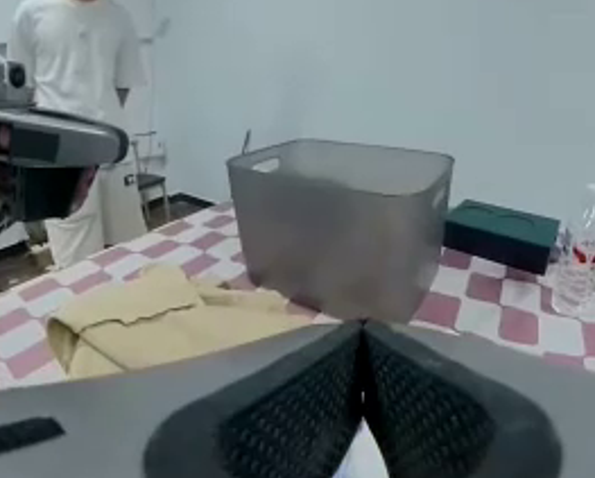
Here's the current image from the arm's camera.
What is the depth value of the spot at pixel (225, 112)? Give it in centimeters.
about 239.9 centimeters
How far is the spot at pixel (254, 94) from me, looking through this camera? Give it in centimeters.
about 216.8 centimeters
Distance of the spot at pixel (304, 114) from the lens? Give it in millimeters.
about 1997 millimeters
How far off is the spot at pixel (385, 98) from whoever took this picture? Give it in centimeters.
about 164.4 centimeters
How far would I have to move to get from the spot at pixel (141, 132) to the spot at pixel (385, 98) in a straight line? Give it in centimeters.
about 214.7 centimeters
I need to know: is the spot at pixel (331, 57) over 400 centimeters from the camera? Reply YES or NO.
NO
